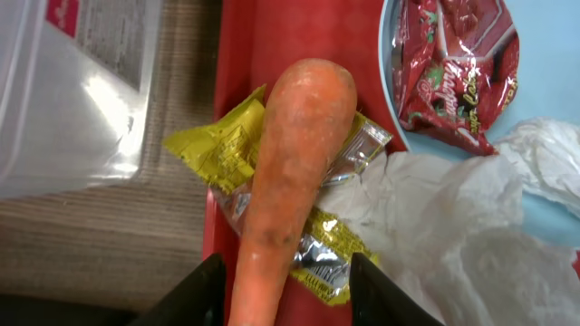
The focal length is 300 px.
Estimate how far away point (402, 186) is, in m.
0.125
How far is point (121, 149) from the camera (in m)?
0.148
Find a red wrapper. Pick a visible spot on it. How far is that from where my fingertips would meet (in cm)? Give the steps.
Where the fingertips would meet: pixel (287, 268), depth ≈ 9.5 cm
Red wrapper: pixel (456, 69), depth ≈ 14.4 cm
Ahead = object depth - fingertip depth = 14.4 - 9.5 = 4.9 cm
Right of the fingertips ≈ 8.3 cm
Down from the fingertips ≈ -8.1 cm
Total distance = √(ahead² + right² + down²) = √(4.9² + 8.3² + (-8.1)²) = 12.6 cm
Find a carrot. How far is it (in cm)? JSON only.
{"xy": [311, 107], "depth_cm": 12.0}
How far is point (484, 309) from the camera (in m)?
0.084
